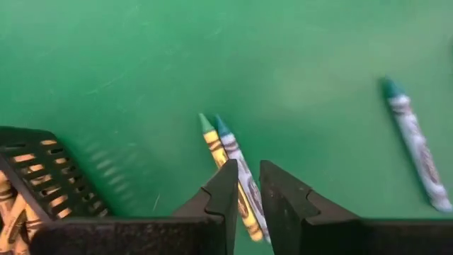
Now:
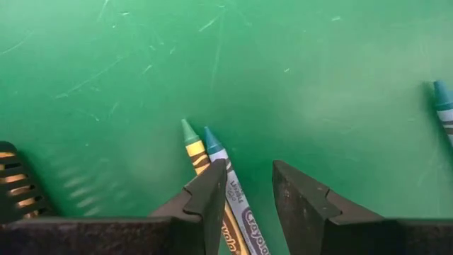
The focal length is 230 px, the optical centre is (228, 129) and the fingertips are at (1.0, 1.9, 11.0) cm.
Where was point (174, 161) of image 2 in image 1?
[191, 144]
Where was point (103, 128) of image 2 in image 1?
[129, 118]
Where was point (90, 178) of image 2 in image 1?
[120, 160]
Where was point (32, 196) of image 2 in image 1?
[73, 176]
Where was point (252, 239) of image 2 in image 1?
[255, 200]
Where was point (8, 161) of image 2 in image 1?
[53, 147]
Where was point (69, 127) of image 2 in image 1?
[99, 118]
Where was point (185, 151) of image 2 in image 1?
[203, 138]
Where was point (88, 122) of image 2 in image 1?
[116, 113]
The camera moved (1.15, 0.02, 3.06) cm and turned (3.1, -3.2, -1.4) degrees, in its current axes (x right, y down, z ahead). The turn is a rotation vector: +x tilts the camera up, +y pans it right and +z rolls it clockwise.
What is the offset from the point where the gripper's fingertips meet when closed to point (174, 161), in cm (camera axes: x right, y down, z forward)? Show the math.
In image 1: (191, 144)
Lens distortion: small
With the camera's turn undone = (191, 144) rotated by (-3.1, 3.2, 1.4) degrees = (203, 156)
Disparity in x = 203 − 174 = 29 px
Pixels from centre = 203 − 228 = -25 px
Depth = (focal length × move right − pixels from centre × move ahead) ÷ disparity = (230 × 1.15 − (-25) × 3.06) ÷ 29 = (264.5 − (-76.5)) ÷ 29 = 341 ÷ 29 = 11.8 cm
Right of the camera = (x − centre x) × depth ÷ focal length = (174 − 228) × 11.8 ÷ 230 = -2.8 cm
Down from the camera = (y − centre y) × depth ÷ focal length = (161 − 129) × 11.8 ÷ 230 = 1.6 cm
From the fingertips = (right, down, depth) − fingertips = (-2.8, 1.6, 11.8) − (1.0, 1.9, 11.0) = (-3.8, -0.3, 0.8) cm
If I closed now, would that point be between the fingertips? maybe
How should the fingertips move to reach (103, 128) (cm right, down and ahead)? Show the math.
In image 1: (129, 118)
Lens distortion: small
With the camera's turn undone = (129, 118) rotated by (-3.1, 3.2, 1.4) degrees = (144, 128)
Disparity in x = 144 − 103 = 41 px
Pixels from centre = 144 − 228 = -84 px
Depth = (focal length × move right − pixels from centre × move ahead) ÷ disparity = (230 × 1.15 − (-84) × 3.06) ÷ 41 = (264.5 − (-257.04)) ÷ 41 = 521.54 ÷ 41 = 12.7 cm
Right of the camera = (x − centre x) × depth ÷ focal length = (103 − 228) × 12.7 ÷ 230 = -6.9 cm
Down from the camera = (y − centre y) × depth ÷ focal length = (128 − 129) × 12.7 ÷ 230 = -0.1 cm
From the fingertips = (right, down, depth) − fingertips = (-6.9, -0.1, 12.7) − (1.0, 1.9, 11.0) = (-7.9, -2.0, 1.7) cm
If I closed now, would that point be between the fingertips? no
